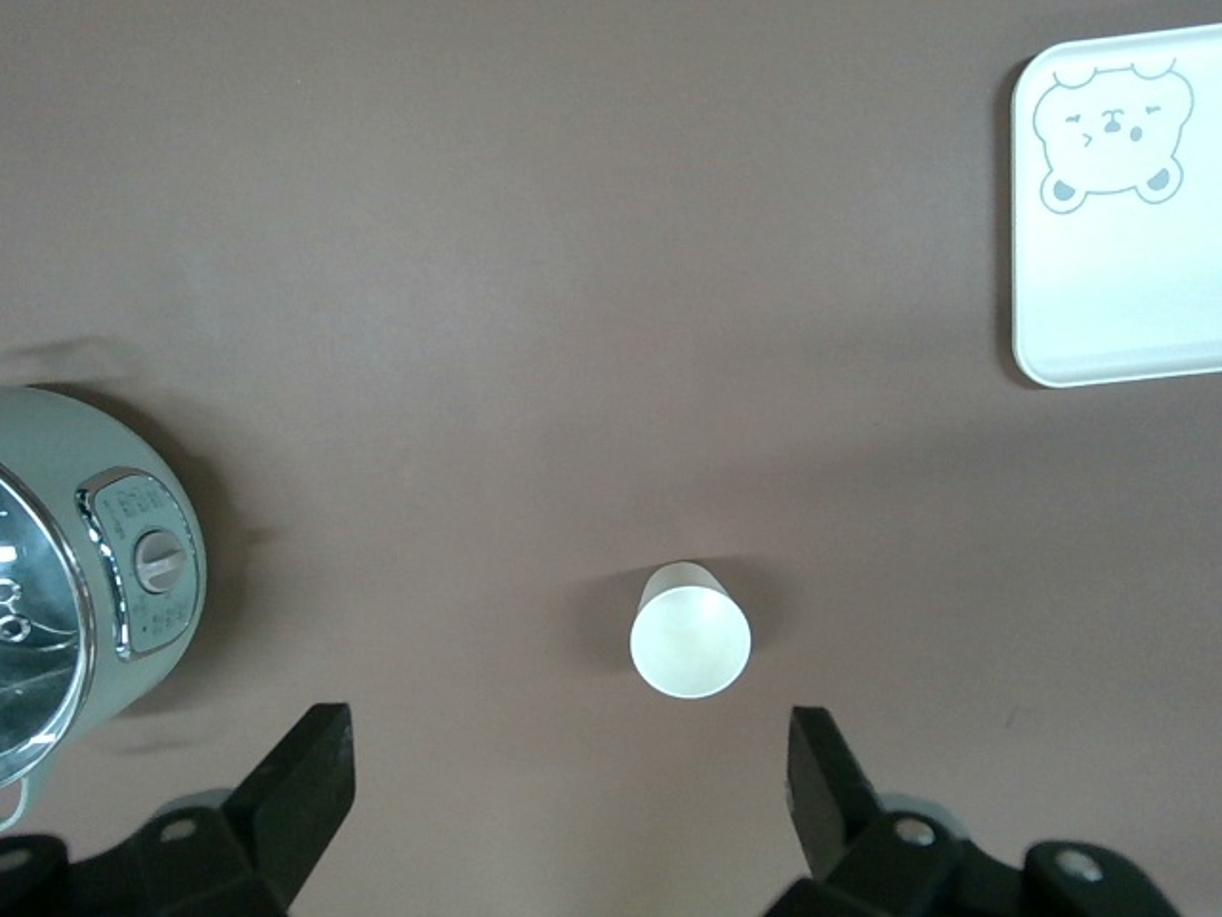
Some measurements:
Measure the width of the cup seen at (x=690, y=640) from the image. Best guess: 7.7 cm.
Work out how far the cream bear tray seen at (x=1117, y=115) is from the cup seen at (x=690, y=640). Looks like 44.5 cm.
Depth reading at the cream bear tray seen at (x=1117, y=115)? 48.4 cm or so.
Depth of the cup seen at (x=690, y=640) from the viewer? Close to 46.7 cm.
